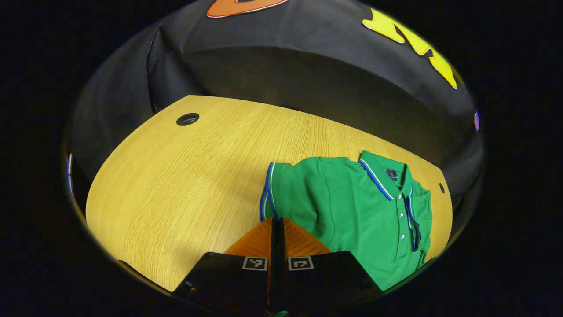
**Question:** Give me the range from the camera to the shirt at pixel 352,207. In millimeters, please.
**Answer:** 163 millimeters.

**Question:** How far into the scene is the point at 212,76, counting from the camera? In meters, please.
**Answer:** 0.27 meters.

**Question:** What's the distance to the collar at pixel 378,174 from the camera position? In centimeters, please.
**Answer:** 21 centimeters.

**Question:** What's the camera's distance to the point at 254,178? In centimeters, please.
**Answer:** 17 centimeters.

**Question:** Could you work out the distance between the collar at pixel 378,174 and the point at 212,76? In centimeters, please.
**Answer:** 46 centimeters.

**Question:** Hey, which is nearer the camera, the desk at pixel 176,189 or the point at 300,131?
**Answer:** The desk at pixel 176,189.

